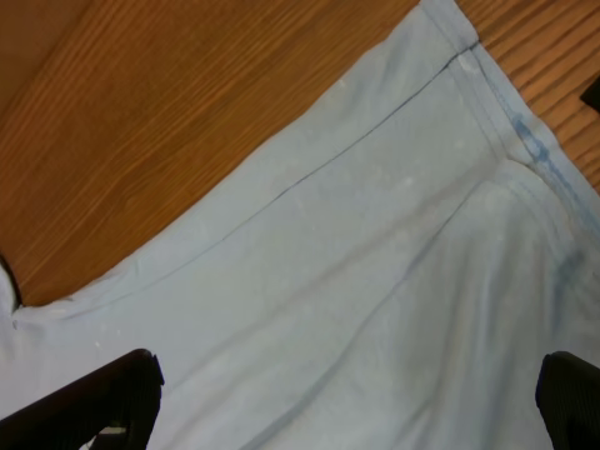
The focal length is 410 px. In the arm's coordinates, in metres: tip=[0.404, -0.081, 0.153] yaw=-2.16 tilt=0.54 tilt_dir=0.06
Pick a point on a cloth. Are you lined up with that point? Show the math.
Cloth: pixel (406, 255)
Spot straight below the gripper: (440, 280)
Error right in the picture ~ -0.021 m
Error up in the picture ~ 0.015 m
Picture right, in the arm's axes = (cos(yaw), sin(yaw)) = (cos(-2.16), sin(-2.16)) = (-0.556, -0.831)
Picture up, in the arm's axes = (-sin(yaw), cos(yaw)) = (0.831, -0.556)
Move = error right * picture right + error up * picture up = -0.021 * (-0.556, -0.831) + 0.015 * (0.831, -0.556) = (0.024, 0.009) m
Goal = tip + move = (0.404, -0.081) + (0.024, 0.009) = (0.428, -0.072) m
Distance to move = sqrt(0.024**2 + 0.009**2) = 0.026 m
Lined up (within 0.02 m)? 0.026 >= 0.02, so no
